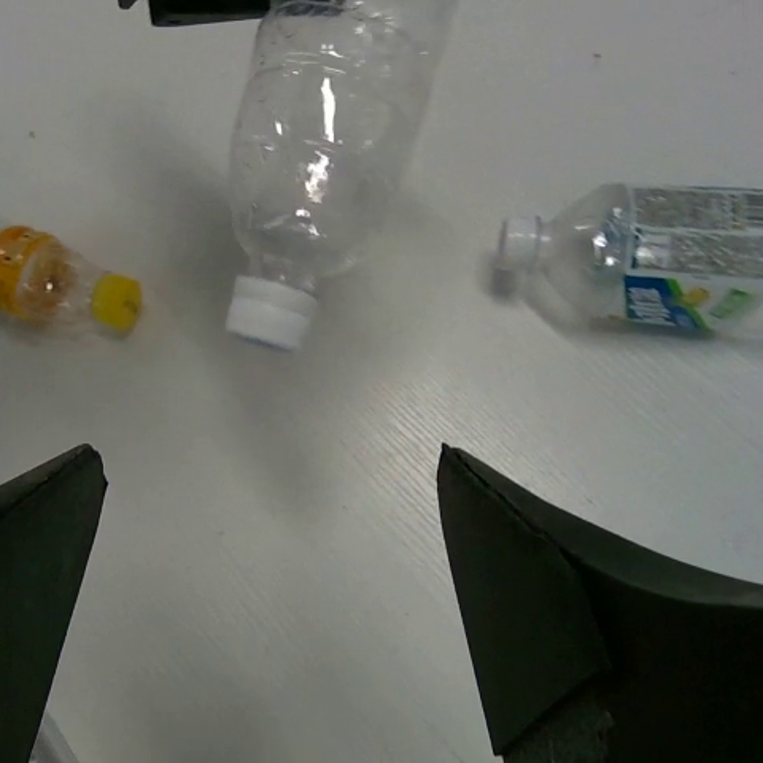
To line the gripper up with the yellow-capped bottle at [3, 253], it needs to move 17 centimeters left.
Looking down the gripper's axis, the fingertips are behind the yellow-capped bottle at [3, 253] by 21 centimeters.
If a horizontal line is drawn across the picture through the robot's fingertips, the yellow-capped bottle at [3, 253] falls above it.
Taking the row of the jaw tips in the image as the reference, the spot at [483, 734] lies below it.
